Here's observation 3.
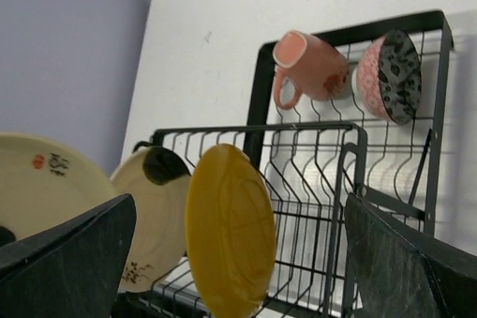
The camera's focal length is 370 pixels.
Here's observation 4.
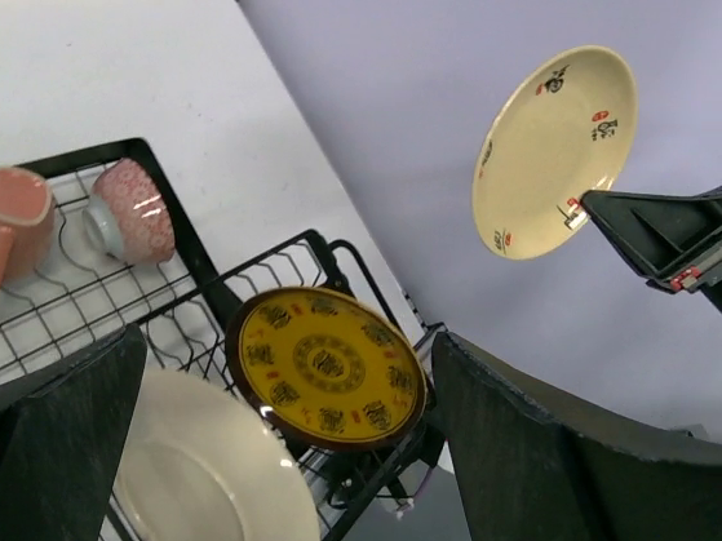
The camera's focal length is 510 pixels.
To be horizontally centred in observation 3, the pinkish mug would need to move left.
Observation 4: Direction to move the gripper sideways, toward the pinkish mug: left.
